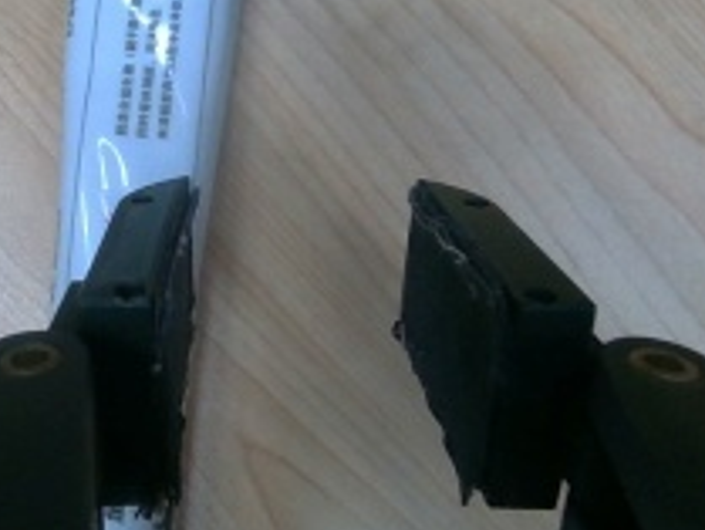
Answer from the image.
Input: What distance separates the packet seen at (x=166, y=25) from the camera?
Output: 14.7 centimeters
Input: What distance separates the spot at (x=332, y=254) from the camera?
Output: 17.3 centimeters
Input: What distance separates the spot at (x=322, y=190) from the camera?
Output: 17.2 centimeters
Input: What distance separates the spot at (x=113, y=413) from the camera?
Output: 7.4 centimeters
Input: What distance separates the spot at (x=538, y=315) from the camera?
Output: 7.6 centimeters
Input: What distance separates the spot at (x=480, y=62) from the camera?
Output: 17.8 centimeters
